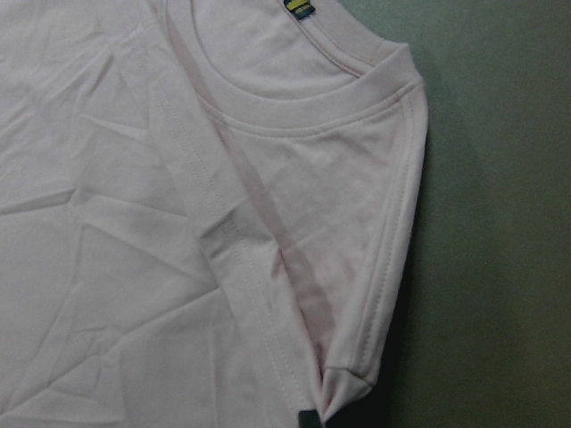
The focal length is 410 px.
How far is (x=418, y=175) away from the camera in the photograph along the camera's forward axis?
0.193m

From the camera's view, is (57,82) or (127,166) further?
(57,82)

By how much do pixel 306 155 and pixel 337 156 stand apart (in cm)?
1.6

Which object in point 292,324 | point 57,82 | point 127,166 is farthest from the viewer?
point 57,82

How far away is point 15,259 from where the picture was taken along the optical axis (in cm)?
24.4

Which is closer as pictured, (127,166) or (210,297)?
(210,297)

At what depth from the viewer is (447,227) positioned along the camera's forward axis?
187 millimetres

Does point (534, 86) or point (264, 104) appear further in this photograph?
point (264, 104)

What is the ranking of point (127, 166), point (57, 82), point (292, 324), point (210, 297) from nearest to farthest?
point (292, 324)
point (210, 297)
point (127, 166)
point (57, 82)

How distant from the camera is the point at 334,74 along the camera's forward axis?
8.41 inches

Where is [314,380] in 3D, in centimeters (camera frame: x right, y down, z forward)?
(1.2, 7.1, 17.5)

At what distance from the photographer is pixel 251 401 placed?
19.6 cm

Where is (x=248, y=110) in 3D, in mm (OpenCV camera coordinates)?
(-21, -55, 223)

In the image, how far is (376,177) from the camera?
19.9 cm

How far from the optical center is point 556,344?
0.554ft

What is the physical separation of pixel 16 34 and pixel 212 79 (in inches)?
6.07

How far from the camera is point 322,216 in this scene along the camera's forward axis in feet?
0.664

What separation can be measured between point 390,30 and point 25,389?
27.4 cm

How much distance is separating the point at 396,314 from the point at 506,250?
0.181ft

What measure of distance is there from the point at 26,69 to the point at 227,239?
18.5cm

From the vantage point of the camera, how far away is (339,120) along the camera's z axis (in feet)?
0.683

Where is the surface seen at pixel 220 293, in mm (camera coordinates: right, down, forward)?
(-33, 41, 209)

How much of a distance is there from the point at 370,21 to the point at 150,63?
0.416ft
